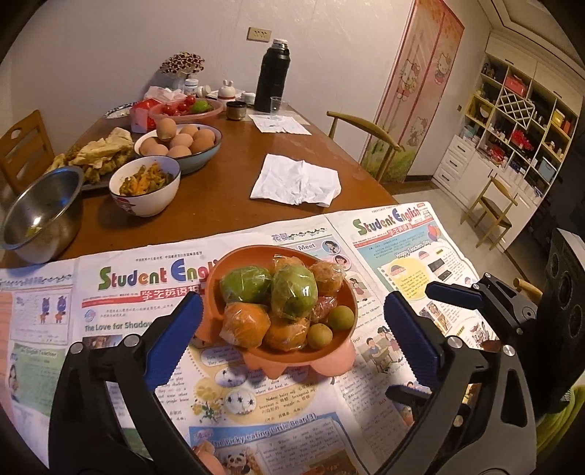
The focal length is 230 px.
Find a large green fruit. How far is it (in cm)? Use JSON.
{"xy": [295, 294], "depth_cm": 17.7}
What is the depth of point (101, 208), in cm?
27.5
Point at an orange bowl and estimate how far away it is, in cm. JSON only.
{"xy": [260, 256], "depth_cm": 25.8}
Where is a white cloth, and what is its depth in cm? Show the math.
Position in the image: (285, 180)
Edge pixels: (259, 175), (341, 188)
Apparent size = sqrt((341 - 259)**2 + (188 - 175)**2) = 83 px
True size ~ 16.0 cm
Distance from the camera = focal length * true size / apparent size = 230 * 16.0 / 83 = 44.3 cm
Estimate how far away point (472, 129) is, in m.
2.043
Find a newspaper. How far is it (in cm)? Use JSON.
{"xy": [303, 421], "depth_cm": 15.2}
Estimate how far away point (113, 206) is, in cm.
28.3
